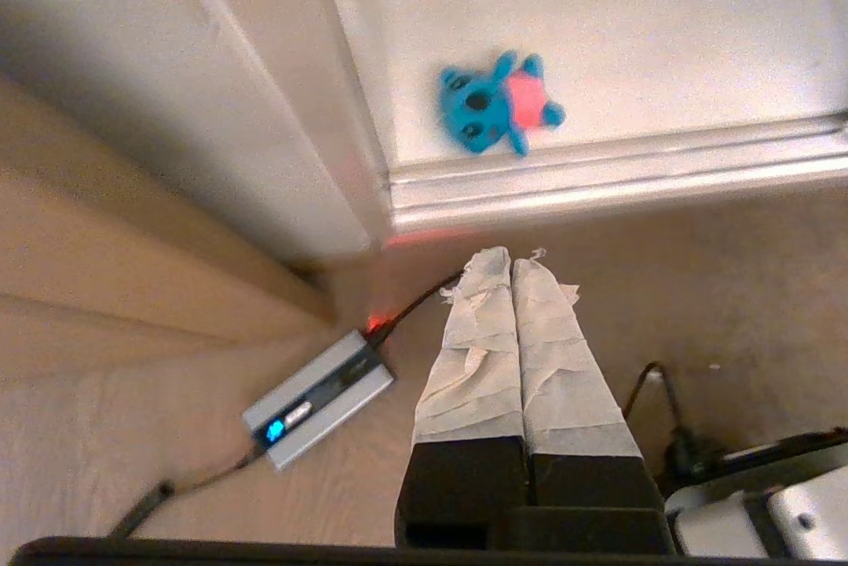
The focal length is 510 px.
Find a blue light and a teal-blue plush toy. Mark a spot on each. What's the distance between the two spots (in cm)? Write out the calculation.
Blue light: pixel (276, 427), depth ≈ 75.4 cm
Teal-blue plush toy: pixel (496, 104), depth ≈ 74.6 cm
Difference across the image ≈ 57.6 cm
Depth difference = 75.4 - 74.6 = 0.8 cm
Distance = √(difference across the image² + depth difference²) = √(57.6² + 0.8²) = 57.6 cm
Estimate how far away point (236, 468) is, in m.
0.79
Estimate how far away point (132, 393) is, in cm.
81.5
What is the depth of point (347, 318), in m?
0.84
